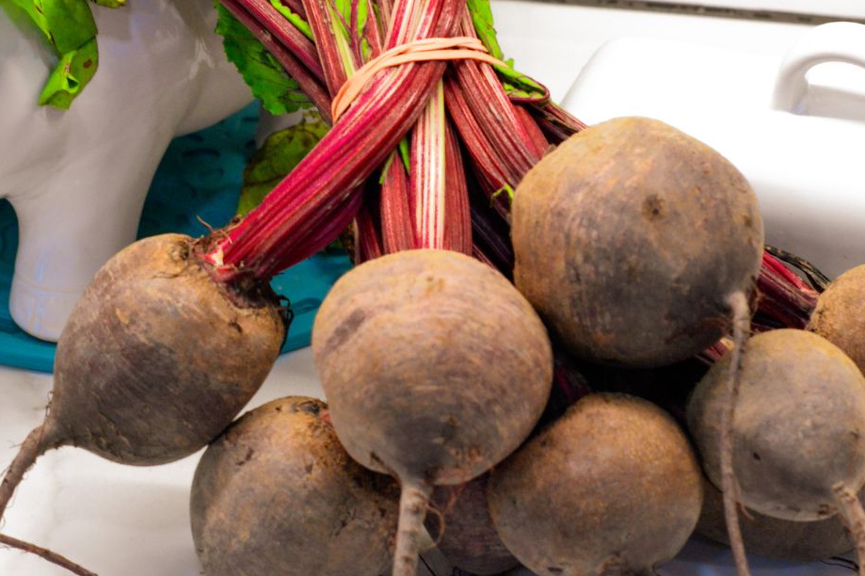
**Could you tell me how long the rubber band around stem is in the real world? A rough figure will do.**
55 mm.

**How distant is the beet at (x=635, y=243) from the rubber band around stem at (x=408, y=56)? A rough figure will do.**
122 mm.

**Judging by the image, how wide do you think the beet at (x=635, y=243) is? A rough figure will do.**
75 mm.

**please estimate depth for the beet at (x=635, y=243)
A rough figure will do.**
632 mm.

